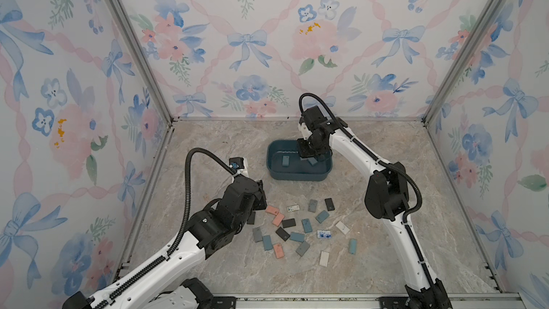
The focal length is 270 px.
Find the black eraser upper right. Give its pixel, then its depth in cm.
(329, 202), 96.5 cm
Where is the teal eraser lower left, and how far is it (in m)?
(267, 240), 0.885 m
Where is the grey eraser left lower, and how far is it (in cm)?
(257, 232), 90.0 cm
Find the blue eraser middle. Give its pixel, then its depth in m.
(308, 228), 0.904 m
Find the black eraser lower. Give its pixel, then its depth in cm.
(281, 232), 89.9 cm
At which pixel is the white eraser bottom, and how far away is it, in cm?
(324, 259), 84.4 cm
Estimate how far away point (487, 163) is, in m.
0.905
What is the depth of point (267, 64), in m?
1.058
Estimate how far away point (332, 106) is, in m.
1.215
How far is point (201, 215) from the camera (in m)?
0.556
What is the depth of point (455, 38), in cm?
96.9
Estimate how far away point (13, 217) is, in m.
0.535
